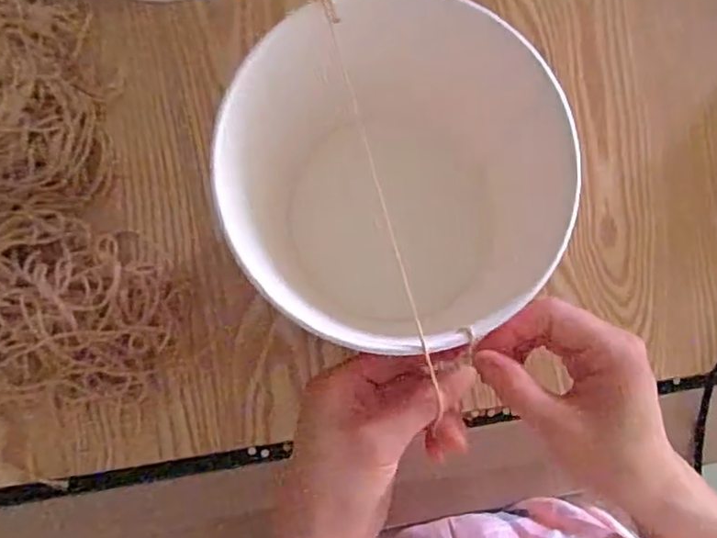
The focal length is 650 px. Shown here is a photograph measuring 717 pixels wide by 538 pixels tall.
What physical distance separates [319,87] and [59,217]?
183 millimetres

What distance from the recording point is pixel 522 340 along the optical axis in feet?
0.988

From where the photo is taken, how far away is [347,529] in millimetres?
297

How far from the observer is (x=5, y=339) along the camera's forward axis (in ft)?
1.334

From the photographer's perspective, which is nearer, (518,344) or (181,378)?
(518,344)

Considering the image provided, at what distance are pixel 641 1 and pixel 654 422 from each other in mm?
301

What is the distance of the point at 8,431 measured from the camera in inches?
16.85

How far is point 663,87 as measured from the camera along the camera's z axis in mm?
434

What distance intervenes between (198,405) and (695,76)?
39.8cm

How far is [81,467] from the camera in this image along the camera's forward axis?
42.4 centimetres

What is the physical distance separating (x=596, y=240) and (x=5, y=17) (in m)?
0.375

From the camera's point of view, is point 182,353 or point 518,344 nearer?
point 518,344

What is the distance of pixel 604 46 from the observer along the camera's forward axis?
44.0 centimetres

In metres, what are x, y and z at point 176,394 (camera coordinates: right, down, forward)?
(-0.111, 0.083, 0.425)

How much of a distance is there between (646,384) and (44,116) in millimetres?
371

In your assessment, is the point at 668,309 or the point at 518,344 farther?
the point at 668,309

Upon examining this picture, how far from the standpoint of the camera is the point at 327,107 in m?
0.342

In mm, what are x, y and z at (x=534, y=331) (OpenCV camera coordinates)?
(86, 31, 299)

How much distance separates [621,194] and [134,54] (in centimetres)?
32.5

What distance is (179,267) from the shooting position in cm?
43.9

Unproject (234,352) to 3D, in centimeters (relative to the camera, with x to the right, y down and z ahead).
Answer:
(-7.5, 5.7, 43.1)
